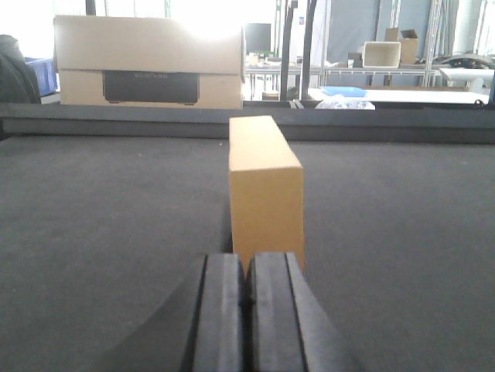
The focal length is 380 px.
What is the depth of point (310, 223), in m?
0.532
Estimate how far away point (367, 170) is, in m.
0.765
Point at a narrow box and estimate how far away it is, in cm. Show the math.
Location: (264, 187)
Endpoints: (230, 194), (303, 193)
Span in pixels = sqrt((303 - 230)^2 + (194 - 193)^2) = 73 px
True span: about 5.5 cm
Depth = focal length * true span / span in pixels = 380 * 5.5 / 73 = 28.6 cm
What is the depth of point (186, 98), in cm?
100.6
